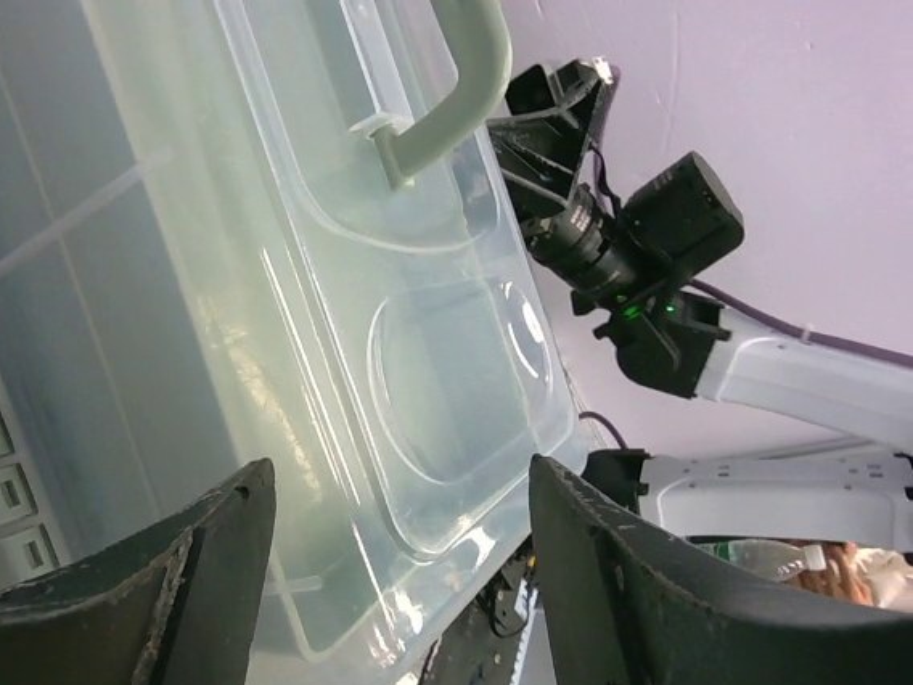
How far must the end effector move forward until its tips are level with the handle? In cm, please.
12.4 centimetres.
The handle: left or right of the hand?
Right.
